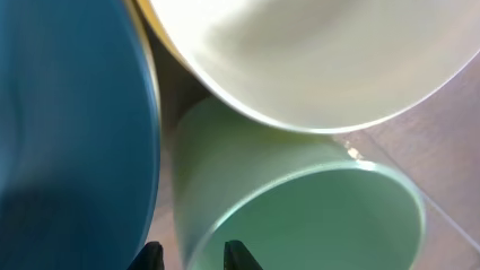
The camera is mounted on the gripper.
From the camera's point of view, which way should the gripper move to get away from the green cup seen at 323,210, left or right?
left

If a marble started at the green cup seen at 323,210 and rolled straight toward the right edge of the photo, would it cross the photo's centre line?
no

